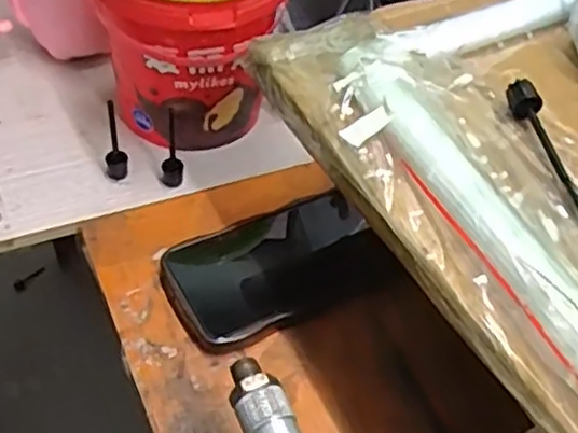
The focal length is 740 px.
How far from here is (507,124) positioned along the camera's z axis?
1.202ft

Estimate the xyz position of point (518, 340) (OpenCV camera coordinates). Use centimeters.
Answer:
(8.6, 4.7, 27.9)

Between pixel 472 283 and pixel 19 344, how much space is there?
108.0cm

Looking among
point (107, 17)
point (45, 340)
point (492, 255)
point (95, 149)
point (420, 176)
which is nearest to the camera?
point (492, 255)

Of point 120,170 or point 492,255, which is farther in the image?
point 120,170

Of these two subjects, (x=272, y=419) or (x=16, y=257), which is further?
(x=16, y=257)

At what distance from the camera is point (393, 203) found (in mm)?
329

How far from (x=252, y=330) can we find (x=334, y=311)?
0.052 metres

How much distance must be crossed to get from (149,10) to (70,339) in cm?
88.3

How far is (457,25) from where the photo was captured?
0.405m

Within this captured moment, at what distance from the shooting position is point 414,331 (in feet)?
1.455

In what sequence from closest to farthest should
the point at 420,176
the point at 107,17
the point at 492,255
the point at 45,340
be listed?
the point at 492,255, the point at 420,176, the point at 107,17, the point at 45,340

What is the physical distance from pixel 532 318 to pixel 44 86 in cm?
44.2

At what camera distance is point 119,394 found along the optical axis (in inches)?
45.28

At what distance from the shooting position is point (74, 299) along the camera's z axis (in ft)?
4.126

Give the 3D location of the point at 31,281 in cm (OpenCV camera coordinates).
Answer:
(-44.5, 11.3, 128.6)

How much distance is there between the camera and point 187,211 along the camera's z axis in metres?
0.493

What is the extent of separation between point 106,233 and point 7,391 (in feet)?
2.679

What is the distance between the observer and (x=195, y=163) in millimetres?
526

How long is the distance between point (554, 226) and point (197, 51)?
0.253 metres

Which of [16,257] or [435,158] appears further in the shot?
[16,257]

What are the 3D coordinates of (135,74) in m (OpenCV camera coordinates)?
(-0.104, -0.096, 0.502)

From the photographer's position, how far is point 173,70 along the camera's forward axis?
1.594ft
